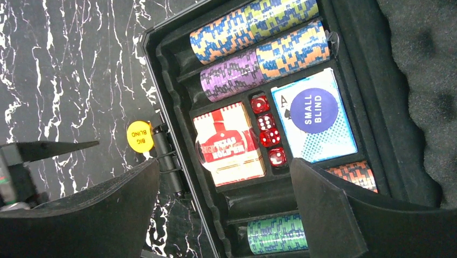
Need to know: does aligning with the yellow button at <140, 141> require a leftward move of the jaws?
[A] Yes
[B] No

[A] Yes

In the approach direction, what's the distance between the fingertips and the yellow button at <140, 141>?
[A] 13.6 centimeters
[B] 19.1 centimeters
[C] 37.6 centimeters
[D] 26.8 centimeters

[A] 13.6 centimeters

